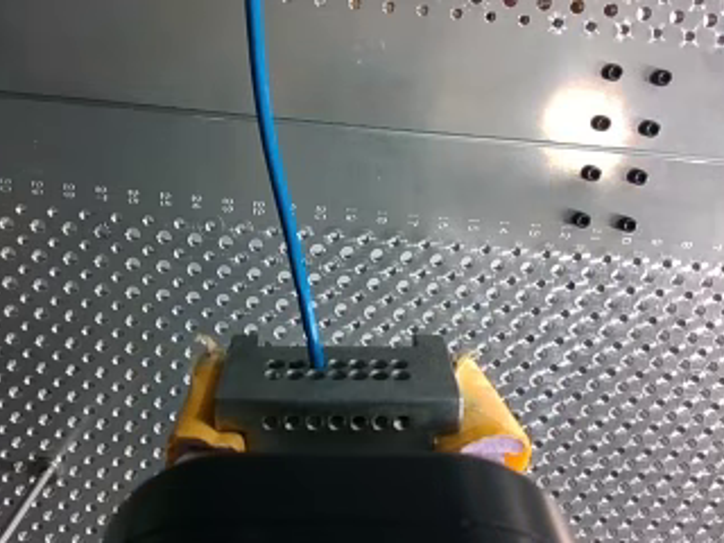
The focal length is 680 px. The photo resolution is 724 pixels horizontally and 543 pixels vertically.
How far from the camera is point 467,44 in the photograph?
415 millimetres

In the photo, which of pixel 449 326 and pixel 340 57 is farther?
pixel 449 326

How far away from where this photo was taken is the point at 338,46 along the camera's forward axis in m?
0.410

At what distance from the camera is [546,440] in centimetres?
49.6

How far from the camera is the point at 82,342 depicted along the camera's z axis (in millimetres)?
455

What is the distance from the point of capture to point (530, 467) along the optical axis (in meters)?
0.503

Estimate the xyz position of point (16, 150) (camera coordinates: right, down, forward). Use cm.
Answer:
(-21.4, -7.5, 41.7)

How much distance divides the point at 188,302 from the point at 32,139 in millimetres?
139

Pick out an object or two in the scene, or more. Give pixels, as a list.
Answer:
- grey connector (338, 394)

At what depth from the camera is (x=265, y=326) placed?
0.459 meters

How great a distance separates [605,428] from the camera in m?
0.496

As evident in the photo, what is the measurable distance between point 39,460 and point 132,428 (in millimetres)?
72

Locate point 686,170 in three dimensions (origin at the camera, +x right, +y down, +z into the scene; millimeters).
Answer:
(204, -63, 445)

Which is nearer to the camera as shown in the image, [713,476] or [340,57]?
[340,57]

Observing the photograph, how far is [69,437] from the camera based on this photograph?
0.475 metres

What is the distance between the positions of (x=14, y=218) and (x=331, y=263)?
0.206 metres

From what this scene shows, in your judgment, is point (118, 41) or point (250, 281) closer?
point (118, 41)

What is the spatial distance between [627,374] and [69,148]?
401mm
